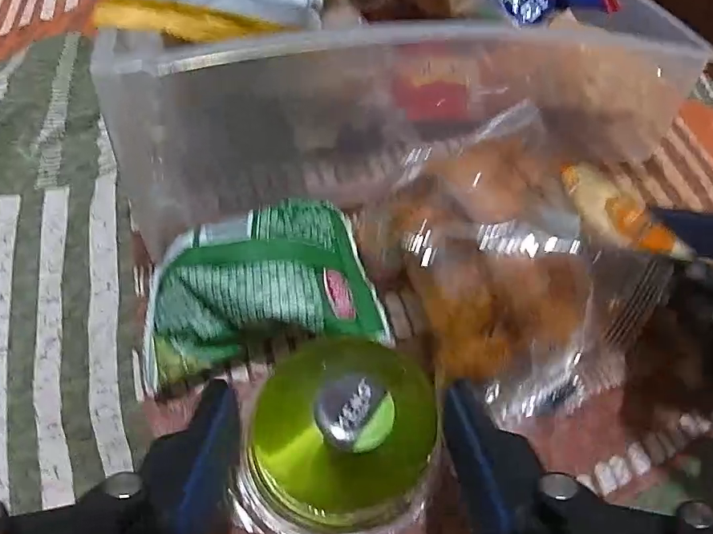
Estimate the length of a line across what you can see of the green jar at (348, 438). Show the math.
Real span ~ 4.1 cm
Opposite edges: (254, 409), (429, 464)
Span in pixels = sqrt((429 - 254)**2 + (464 - 409)**2) = 183 px
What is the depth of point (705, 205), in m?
0.21
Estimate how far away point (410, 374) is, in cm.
10.9
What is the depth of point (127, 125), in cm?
11.7
